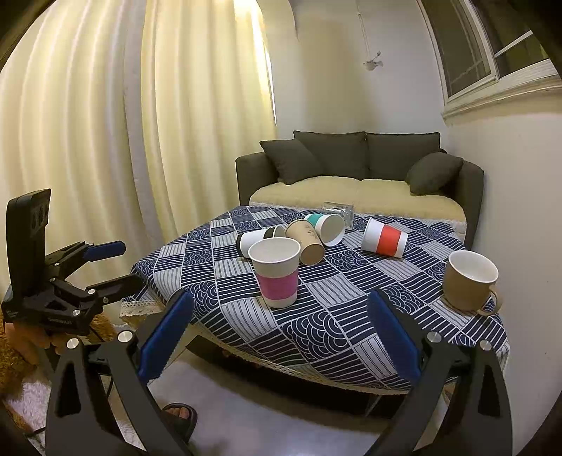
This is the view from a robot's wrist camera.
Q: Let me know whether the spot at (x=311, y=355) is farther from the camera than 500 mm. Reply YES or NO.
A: NO
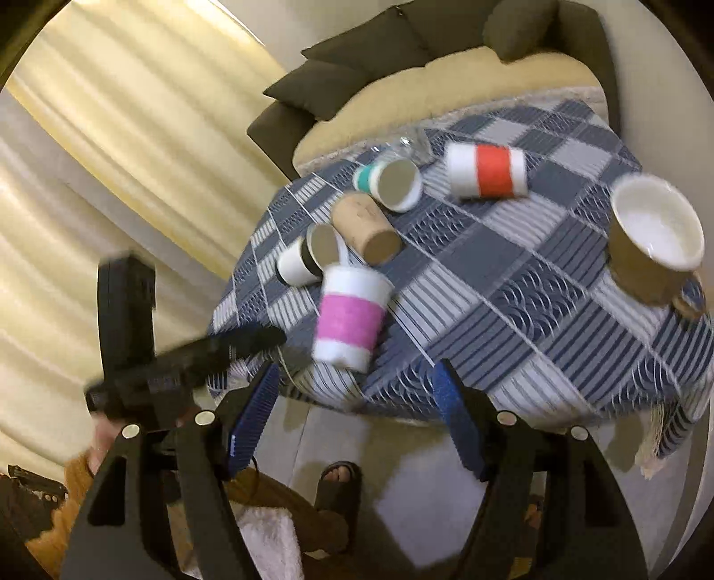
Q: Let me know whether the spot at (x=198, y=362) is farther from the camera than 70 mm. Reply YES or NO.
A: YES
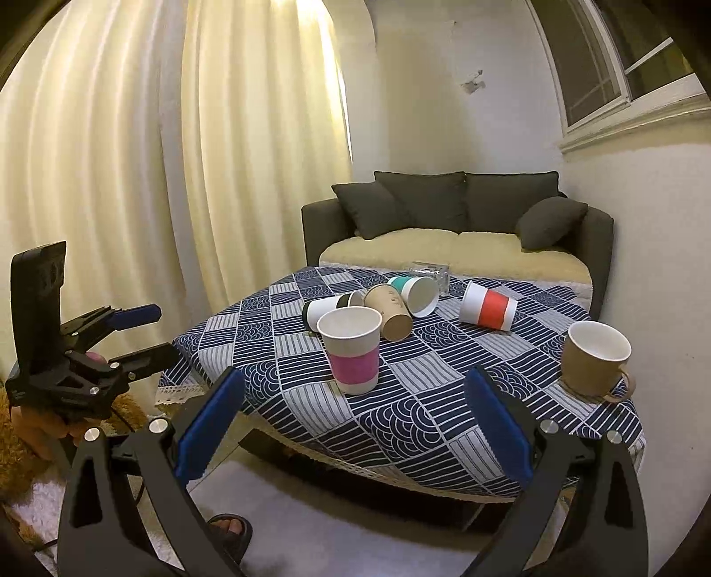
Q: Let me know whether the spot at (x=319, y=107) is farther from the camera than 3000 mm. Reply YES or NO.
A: NO
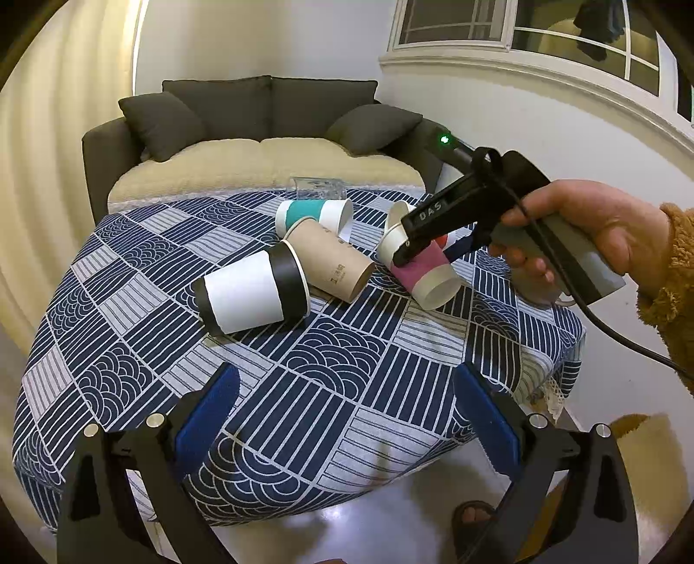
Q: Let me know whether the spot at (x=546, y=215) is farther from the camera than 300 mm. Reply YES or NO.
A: NO
